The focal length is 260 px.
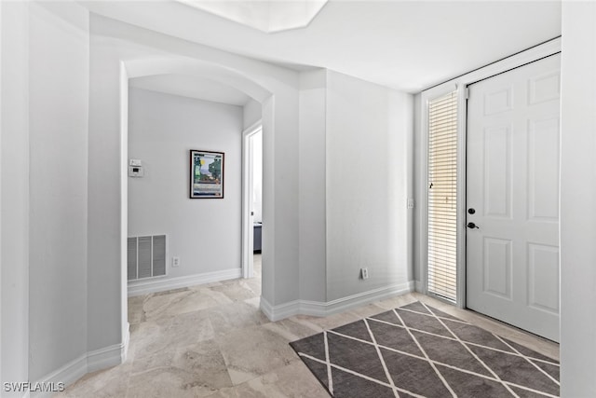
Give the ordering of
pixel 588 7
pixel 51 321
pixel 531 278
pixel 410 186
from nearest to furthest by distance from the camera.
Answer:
1. pixel 588 7
2. pixel 51 321
3. pixel 531 278
4. pixel 410 186

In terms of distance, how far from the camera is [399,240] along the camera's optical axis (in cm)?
311

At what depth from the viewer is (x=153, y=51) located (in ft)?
6.48

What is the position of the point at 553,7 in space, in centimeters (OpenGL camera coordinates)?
(164, 122, -169)

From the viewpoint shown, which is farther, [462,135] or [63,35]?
[462,135]

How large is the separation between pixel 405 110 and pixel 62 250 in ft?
11.3

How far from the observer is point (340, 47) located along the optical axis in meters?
2.17

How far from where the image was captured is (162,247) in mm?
3307

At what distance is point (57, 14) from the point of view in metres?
1.59

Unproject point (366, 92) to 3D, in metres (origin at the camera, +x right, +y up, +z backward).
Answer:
(0.74, 1.15, -2.84)

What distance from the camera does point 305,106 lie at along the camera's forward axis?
2.61m

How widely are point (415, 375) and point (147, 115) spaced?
3734mm

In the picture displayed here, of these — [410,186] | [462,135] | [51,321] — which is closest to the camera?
[51,321]

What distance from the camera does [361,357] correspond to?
193 centimetres

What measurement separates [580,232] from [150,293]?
12.2 ft

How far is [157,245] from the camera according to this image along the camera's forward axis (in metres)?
3.29

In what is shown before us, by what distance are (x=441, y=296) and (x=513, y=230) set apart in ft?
3.41

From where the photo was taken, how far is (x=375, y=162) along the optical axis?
2922mm

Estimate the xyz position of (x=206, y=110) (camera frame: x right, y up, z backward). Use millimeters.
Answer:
(-1244, 1200, -3568)

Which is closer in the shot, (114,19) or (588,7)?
(588,7)

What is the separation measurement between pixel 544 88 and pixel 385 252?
79.2 inches

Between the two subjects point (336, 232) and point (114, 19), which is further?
point (336, 232)

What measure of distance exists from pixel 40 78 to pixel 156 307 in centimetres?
224
